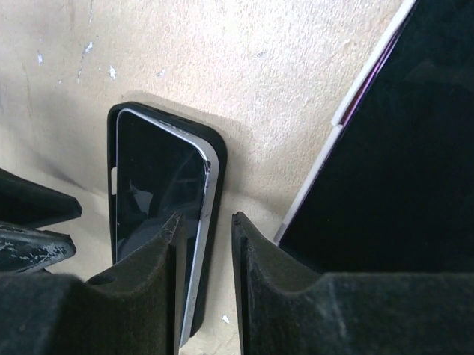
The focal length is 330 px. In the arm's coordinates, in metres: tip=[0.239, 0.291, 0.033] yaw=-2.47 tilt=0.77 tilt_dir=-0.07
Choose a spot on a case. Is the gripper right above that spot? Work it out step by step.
Case: at (219, 164)
Where the gripper would land: (234, 200)
Offset right in the image ≈ -0.005 m
Offset up in the image ≈ 0.021 m
Image right, in the arm's axes = (cos(yaw), sin(yaw)) = (cos(-2.47), sin(-2.47)) = (-0.783, -0.622)
Image up, in the arm's axes = (-sin(yaw), cos(yaw)) = (0.622, -0.783)
Move = offset right · image right + offset up · image up = -0.005 · (-0.783, -0.622) + 0.021 · (0.622, -0.783) = (0.017, -0.013) m
Goal = tip + move = (0.239, 0.291) + (0.017, -0.013) = (0.256, 0.278) m
Distance to move = √(0.017² + (-0.013)²) = 0.021 m
Lined up (within 0.02 m)? 0.021 ≥ 0.02, so no
